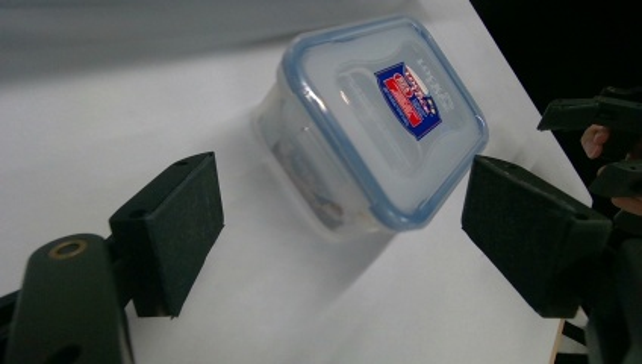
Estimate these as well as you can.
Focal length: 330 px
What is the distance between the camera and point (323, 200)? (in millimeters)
149 millimeters

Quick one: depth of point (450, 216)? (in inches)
9.1 inches

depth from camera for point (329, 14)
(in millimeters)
239 millimeters

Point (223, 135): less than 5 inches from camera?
no

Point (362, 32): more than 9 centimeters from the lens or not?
yes

